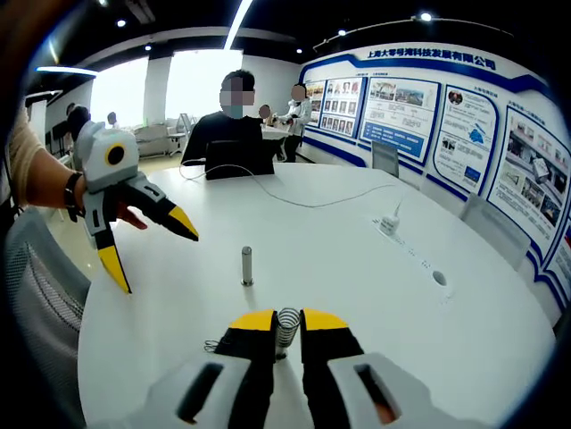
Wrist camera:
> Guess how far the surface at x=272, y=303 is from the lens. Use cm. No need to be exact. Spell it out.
twenty-one centimetres
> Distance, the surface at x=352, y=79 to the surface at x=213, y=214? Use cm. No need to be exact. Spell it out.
three hundred twenty-five centimetres
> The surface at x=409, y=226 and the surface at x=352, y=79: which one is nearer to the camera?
the surface at x=409, y=226
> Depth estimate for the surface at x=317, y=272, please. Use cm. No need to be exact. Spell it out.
twenty-seven centimetres
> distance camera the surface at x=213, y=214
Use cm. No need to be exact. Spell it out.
thirty-six centimetres
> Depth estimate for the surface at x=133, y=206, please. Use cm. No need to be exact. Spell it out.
eighteen centimetres
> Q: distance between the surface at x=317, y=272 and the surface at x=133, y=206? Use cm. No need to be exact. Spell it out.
twenty-eight centimetres
